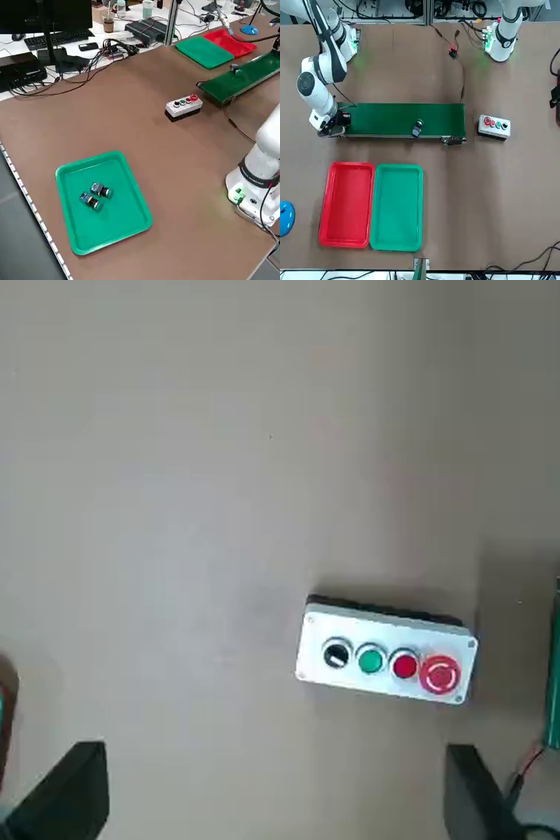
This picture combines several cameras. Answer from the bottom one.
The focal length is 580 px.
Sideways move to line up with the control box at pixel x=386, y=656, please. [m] My estimate is 0.07 m right.
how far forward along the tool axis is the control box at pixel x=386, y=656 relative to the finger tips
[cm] Approx. 39 cm.
